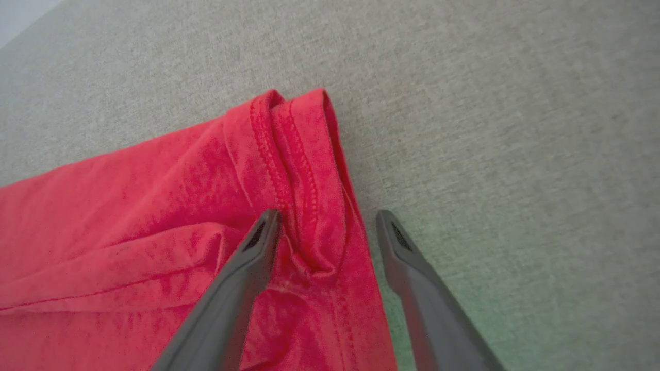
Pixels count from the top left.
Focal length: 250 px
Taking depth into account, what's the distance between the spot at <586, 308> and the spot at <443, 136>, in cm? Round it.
about 8 centimetres
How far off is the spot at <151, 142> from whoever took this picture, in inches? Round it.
about 5 inches
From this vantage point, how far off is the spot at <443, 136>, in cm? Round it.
about 10 centimetres
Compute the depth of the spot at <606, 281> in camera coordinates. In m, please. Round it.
about 0.09 metres
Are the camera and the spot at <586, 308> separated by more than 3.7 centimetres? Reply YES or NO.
YES
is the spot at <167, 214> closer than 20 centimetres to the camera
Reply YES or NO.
YES
